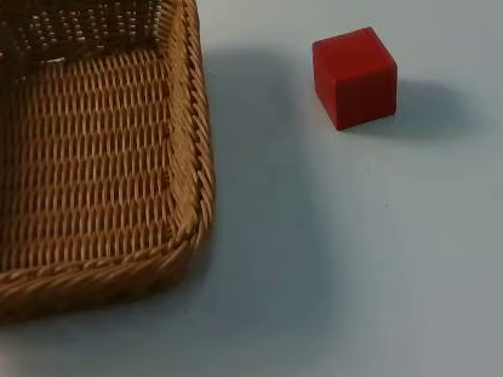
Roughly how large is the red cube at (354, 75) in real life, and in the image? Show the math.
Physical span ≈ 6.6 cm
Edges: (344, 35), (367, 120)
Span in pixels = sqrt((367 - 344)^2 + (120 - 35)^2) = 88 px
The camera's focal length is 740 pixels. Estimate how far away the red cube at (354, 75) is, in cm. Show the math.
Distance = focal length * physical span / span in pixels = 740 * 6.6 / 88 = 55.5 cm
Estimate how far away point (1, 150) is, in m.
0.544
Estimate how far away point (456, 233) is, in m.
0.487
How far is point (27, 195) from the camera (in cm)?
51.4
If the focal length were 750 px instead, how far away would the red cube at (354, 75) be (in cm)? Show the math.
Distance = focal length * physical span / span in pixels = 750 * 6.6 / 88 = 56.2 cm
